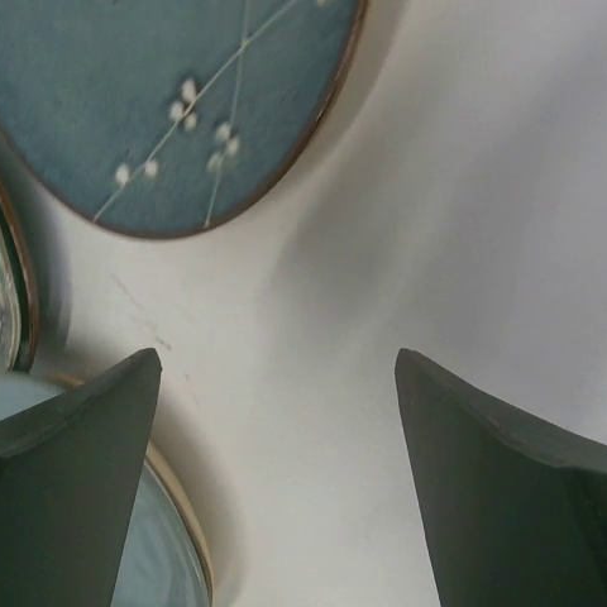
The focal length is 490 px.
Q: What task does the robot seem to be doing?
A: Probably picking up or arranging dishes
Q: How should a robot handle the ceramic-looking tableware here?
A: Gently, gripping by the rim
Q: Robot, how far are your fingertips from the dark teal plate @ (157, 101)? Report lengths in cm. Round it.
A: 13
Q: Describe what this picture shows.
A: Two dark gripper fingers hover over a white surface, with a blue-teal plate decorated with white sprigs at the top and parts of other round dishes at the left.
